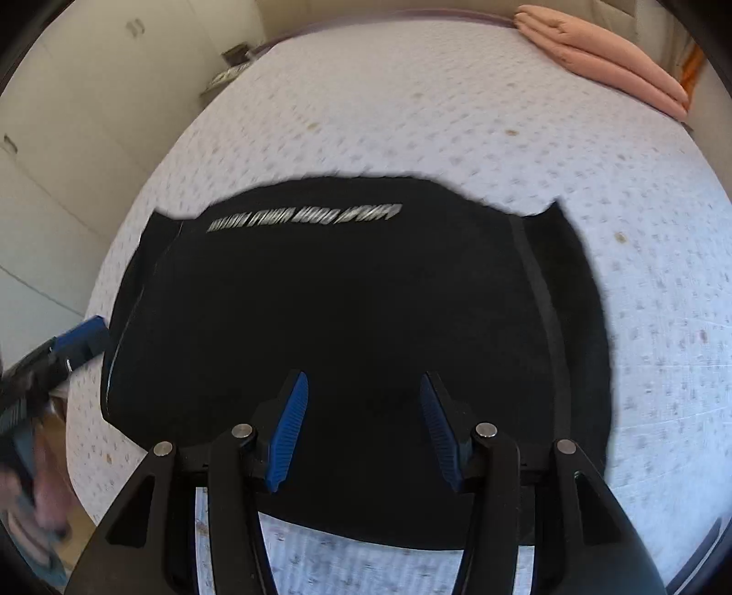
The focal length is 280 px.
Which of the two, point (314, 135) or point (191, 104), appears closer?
point (314, 135)

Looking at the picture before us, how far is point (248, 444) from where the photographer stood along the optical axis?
0.070m

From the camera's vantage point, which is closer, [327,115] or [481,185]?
[481,185]

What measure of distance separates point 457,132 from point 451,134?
0.040ft

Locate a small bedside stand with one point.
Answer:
[228, 63]

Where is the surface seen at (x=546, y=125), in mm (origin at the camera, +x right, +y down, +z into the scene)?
(352, -345, 385)

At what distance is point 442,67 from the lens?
528mm

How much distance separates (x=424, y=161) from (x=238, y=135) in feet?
1.530

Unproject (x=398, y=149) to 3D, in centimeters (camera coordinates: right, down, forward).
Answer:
(5.3, -24.5, 40.5)

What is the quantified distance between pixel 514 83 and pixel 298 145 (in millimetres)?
551

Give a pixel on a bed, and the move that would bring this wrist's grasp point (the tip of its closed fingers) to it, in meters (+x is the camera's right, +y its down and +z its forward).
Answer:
[457,119], offset (0.166, -0.369, 0.289)

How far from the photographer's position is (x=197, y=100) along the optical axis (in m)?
1.192

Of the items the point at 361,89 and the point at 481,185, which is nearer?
the point at 481,185

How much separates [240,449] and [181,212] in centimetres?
57.3

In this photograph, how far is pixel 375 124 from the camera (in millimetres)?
445

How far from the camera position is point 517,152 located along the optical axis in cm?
36.4

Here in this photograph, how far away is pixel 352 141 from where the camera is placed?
0.435 meters

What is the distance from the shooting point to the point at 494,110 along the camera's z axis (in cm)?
41.8

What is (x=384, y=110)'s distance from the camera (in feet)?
1.518
